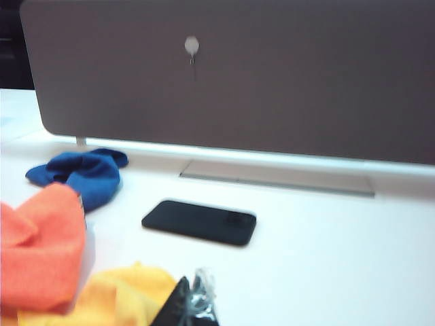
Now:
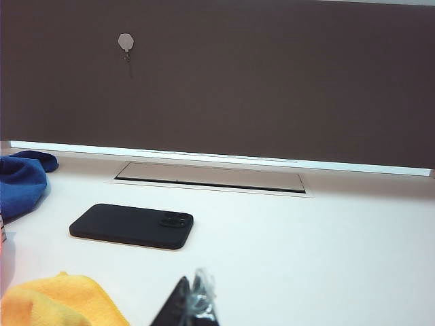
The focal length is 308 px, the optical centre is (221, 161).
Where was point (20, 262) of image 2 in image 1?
[99, 250]
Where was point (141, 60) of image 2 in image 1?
[206, 61]
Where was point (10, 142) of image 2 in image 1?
[86, 139]
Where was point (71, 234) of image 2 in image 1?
[144, 227]
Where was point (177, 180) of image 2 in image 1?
[239, 179]
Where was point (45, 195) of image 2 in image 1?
[118, 189]
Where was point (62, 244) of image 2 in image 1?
[136, 235]
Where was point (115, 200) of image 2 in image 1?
[181, 196]
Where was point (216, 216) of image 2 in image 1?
[280, 217]
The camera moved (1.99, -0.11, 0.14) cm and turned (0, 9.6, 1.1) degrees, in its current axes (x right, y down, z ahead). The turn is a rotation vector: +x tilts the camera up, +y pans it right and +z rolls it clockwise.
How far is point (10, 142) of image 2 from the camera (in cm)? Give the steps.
Same point in image 1: (86, 139)
Lens distortion: small
Corrected for the turn = (86, 139) rotated by (0, -9.6, -1.1) degrees = (18, 140)
Shift in x = 18 − 10 = 8 px, too small to triangulate
Estimated depth ≈ 74.3 cm
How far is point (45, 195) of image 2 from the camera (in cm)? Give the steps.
Same point in image 1: (118, 189)
Lens distortion: small
Corrected for the turn = (118, 189) rotated by (0, -9.6, -1.1) degrees = (57, 194)
Shift in x = 57 − 45 = 12 px
Pixels from centre = 57 − 221 = -164 px
Depth = (focal length × move right − pixels from centre × move ahead) ÷ shift = (308 × 1.99 − (-164) × 0.14) ÷ 12 = (612.92 − (-22.96)) ÷ 12 = 635.88 ÷ 12 = 53.0 cm
